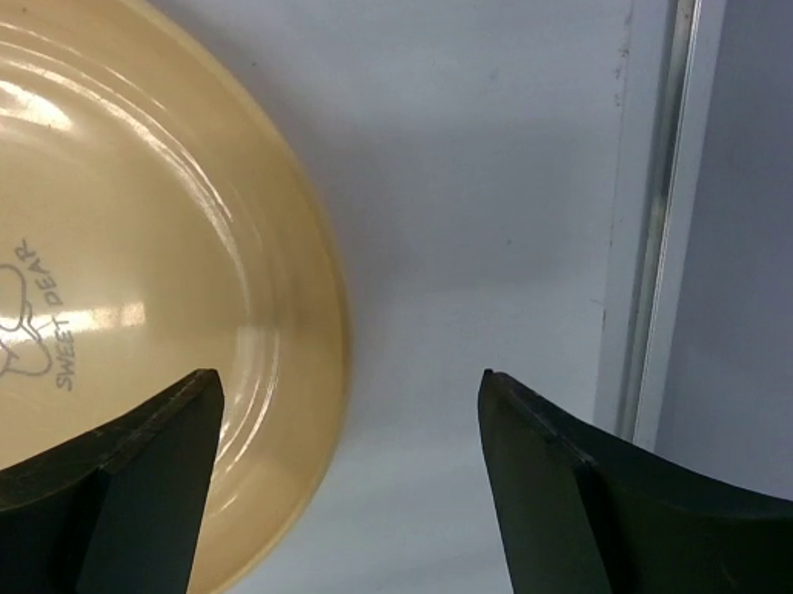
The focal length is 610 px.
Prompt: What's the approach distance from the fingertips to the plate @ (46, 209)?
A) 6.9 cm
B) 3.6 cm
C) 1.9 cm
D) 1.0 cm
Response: B) 3.6 cm

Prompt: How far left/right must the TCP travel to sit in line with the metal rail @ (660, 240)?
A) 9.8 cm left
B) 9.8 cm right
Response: B) 9.8 cm right

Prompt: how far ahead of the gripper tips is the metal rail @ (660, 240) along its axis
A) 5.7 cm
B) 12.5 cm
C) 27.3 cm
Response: A) 5.7 cm

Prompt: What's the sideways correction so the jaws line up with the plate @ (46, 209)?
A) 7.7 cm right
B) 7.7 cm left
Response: B) 7.7 cm left

